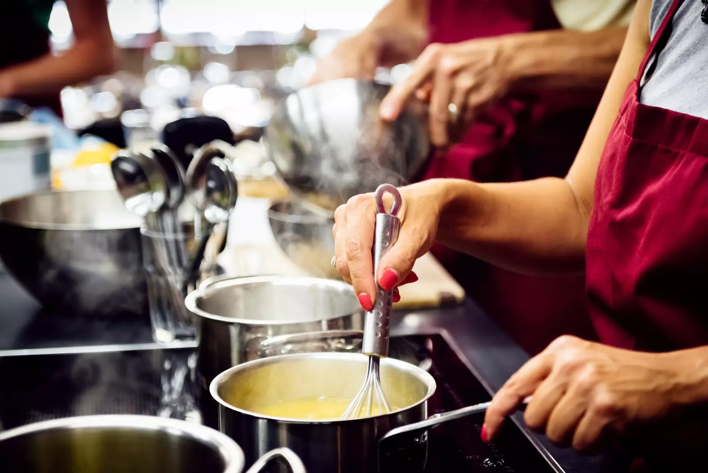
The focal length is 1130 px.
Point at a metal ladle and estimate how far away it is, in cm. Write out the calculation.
Location: (216, 203)
Endpoints: (193, 273), (225, 160)
Size in the image = sqrt((225 - 193)**2 + (273 - 160)**2) = 117 px
True size ~ 12.7 cm
Depth = focal length * true size / size in the image = 1130 * 12.7 / 117 = 122.7 cm
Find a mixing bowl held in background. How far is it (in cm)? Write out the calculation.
Location: (343, 142)
Endpoints: (265, 146), (427, 138)
Size in the image = sqrt((427 - 265)**2 + (146 - 138)**2) = 162 px
True size ~ 19.2 cm
Depth = focal length * true size / size in the image = 1130 * 19.2 / 162 = 133.9 cm
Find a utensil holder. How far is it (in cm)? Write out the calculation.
Location: (174, 279)
Endpoints: (168, 341), (184, 225)
Size in the image = sqrt((184 - 168)**2 + (341 - 225)**2) = 117 px
True size ~ 12.6 cm
Depth = focal length * true size / size in the image = 1130 * 12.6 / 117 = 121.7 cm
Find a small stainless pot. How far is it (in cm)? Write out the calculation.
Location: (264, 321)
Endpoints: (199, 342), (353, 295)
Size in the image = sqrt((353 - 199)**2 + (342 - 295)**2) = 161 px
True size ~ 15.5 cm
Depth = focal length * true size / size in the image = 1130 * 15.5 / 161 = 108.8 cm
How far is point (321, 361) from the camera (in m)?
0.963
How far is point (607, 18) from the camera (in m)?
1.511
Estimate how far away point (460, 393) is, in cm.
105.8
